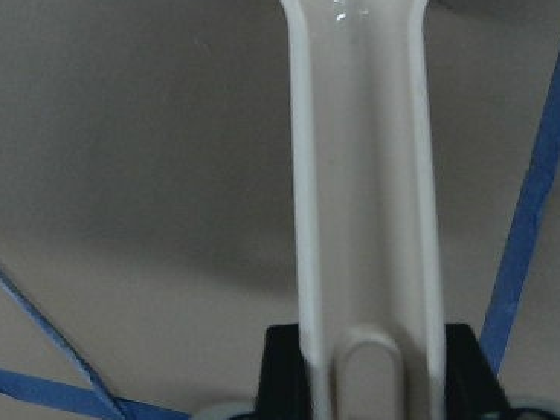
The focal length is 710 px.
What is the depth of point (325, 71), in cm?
16.0
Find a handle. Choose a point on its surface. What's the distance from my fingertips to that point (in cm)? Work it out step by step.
Where the fingertips would meet: pixel (368, 374), depth ≈ 16.0 cm
Handle: pixel (362, 141), depth ≈ 15.7 cm
Ahead = object depth - fingertip depth = 15.7 - 16.0 = -0.3 cm
Right of the fingertips ≈ -0.2 cm
Down from the fingertips ≈ -5.3 cm
Straight-line distance = √(ahead² + right² + down²) = √((-0.3)² + (-0.2)² + (-5.3)²) = 5.3 cm
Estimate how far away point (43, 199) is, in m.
0.249
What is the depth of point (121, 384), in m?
0.254
